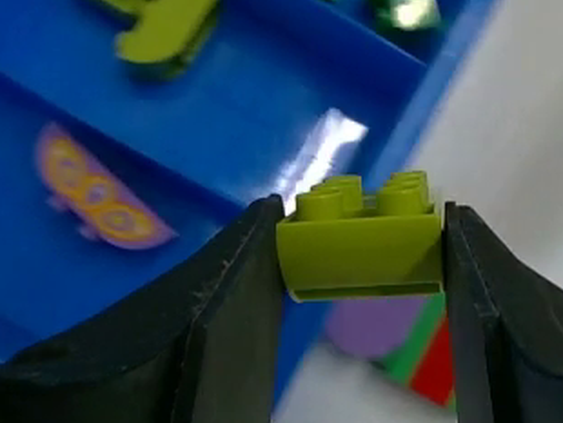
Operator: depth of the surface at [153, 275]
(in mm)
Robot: 312 mm
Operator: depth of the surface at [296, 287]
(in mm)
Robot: 144 mm
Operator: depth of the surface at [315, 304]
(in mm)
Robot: 236 mm
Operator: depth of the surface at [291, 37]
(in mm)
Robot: 312 mm
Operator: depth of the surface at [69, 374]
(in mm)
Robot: 67 mm
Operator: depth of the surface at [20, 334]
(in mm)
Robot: 303 mm
